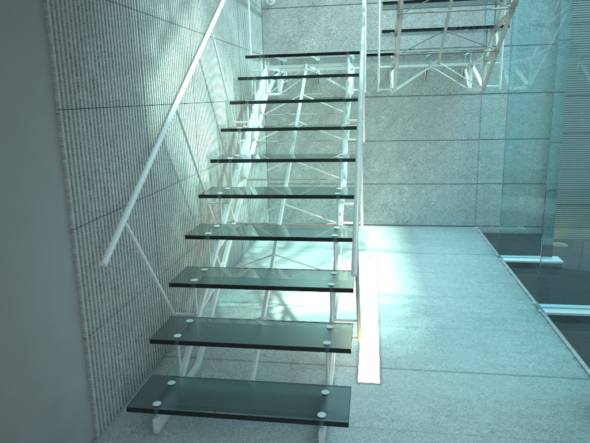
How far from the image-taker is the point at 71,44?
1728mm

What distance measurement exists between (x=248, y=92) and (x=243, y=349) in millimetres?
2335

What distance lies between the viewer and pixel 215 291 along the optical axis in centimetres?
265

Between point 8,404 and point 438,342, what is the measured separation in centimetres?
191

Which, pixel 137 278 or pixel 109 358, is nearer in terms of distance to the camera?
pixel 109 358

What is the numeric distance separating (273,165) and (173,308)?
2.51 meters

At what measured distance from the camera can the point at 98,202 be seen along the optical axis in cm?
192

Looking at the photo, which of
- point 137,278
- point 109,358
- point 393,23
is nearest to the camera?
point 109,358

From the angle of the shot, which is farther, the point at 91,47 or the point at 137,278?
the point at 137,278

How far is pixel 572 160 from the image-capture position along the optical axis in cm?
245

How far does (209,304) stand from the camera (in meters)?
3.13

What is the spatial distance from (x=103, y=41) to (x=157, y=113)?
0.52m

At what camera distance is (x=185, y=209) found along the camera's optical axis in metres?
2.80

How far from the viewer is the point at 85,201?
1821 millimetres

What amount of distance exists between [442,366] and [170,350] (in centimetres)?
133

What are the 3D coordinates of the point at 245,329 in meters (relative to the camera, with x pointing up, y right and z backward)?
(-0.54, -0.21, -2.18)

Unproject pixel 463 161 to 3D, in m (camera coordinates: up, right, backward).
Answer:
(0.38, 1.54, -4.68)

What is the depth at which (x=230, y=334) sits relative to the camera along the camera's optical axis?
84.1 inches

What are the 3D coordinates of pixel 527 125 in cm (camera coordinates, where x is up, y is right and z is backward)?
(48, 144, -316)

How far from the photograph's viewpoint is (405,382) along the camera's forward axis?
2.24 meters

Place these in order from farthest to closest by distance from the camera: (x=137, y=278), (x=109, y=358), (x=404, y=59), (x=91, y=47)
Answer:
1. (x=404, y=59)
2. (x=137, y=278)
3. (x=109, y=358)
4. (x=91, y=47)

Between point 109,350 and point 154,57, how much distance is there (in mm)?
1312

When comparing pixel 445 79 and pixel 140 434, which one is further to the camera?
pixel 445 79
